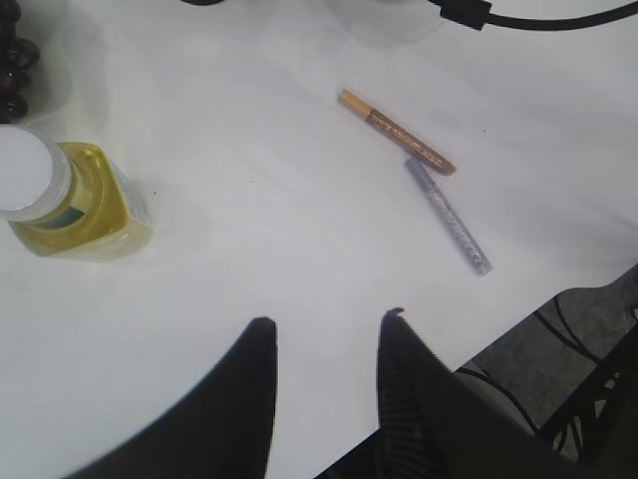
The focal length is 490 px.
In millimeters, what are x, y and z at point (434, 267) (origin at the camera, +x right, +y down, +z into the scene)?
(107, 42, 459)

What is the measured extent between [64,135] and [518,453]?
42.9 cm

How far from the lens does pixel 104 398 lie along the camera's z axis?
39.4 cm

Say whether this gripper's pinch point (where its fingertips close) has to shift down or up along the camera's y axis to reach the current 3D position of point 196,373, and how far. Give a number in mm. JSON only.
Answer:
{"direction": "down", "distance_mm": 93}

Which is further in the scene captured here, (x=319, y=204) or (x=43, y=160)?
(x=319, y=204)

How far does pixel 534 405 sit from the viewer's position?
1.266 m

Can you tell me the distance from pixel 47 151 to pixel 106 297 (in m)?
0.218

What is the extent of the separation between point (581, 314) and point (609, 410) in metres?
0.838

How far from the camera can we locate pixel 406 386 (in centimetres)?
8.9

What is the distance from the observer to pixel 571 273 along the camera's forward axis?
48.6 cm

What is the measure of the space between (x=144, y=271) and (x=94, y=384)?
9.5 centimetres

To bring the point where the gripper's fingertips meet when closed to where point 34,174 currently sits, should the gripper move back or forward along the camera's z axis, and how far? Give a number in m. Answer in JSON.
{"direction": "forward", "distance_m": 0.089}

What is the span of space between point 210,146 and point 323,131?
0.103 meters

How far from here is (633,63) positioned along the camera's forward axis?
52.6 centimetres

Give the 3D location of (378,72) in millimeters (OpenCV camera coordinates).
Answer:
(56, -144, 468)

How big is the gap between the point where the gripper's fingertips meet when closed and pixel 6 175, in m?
0.167

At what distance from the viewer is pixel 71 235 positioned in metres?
0.271

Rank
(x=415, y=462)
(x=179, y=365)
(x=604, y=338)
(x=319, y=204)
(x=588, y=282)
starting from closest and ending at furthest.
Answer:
(x=415, y=462)
(x=179, y=365)
(x=319, y=204)
(x=588, y=282)
(x=604, y=338)

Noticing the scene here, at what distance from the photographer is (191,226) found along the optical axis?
16.54 inches

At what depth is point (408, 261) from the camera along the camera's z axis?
17.90 inches

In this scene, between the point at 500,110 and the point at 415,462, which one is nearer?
the point at 415,462

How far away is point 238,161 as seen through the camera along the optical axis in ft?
1.423

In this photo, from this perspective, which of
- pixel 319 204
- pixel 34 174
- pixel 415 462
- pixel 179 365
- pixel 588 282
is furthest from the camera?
pixel 588 282

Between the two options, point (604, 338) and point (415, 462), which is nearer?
point (415, 462)

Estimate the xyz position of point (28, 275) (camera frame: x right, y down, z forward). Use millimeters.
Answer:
(-231, 42, 392)

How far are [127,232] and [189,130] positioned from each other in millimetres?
145

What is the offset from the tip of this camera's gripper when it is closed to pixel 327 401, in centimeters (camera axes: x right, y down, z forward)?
(0.5, 12.3, 30.8)
